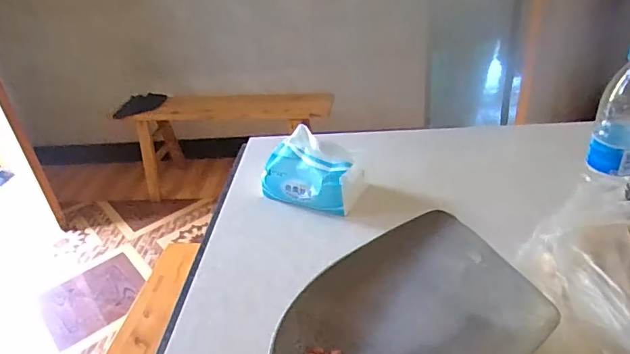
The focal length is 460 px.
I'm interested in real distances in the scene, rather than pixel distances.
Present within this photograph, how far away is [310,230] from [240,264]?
111mm

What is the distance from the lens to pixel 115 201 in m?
1.786

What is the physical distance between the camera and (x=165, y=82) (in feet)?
6.383

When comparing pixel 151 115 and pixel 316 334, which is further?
pixel 151 115

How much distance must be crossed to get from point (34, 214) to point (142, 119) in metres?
0.849

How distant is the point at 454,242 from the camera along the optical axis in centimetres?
47.0

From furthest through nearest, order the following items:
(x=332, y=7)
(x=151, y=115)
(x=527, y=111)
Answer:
(x=332, y=7) > (x=151, y=115) > (x=527, y=111)

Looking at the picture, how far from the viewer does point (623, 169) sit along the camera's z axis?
561 millimetres

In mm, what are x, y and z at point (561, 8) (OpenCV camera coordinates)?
(747, -511, 1390)

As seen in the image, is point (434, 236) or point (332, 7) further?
point (332, 7)

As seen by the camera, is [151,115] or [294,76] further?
[294,76]

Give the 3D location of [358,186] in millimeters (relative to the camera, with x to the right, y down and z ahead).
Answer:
(63, 14, 667)

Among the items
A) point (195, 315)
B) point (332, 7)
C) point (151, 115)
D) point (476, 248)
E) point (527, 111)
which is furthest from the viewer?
point (332, 7)

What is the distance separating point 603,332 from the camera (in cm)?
38.3

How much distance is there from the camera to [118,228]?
1.738 meters

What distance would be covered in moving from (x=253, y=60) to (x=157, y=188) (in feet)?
2.255

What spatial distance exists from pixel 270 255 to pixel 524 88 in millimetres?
1131

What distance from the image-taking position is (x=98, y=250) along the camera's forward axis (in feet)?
5.436

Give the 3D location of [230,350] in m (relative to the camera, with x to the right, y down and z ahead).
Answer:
(-0.088, 0.181, 0.476)

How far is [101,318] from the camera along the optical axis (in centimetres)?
142.3

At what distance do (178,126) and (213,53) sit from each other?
0.396 m

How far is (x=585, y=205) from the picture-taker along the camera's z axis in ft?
1.550

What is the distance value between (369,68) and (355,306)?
1.595m
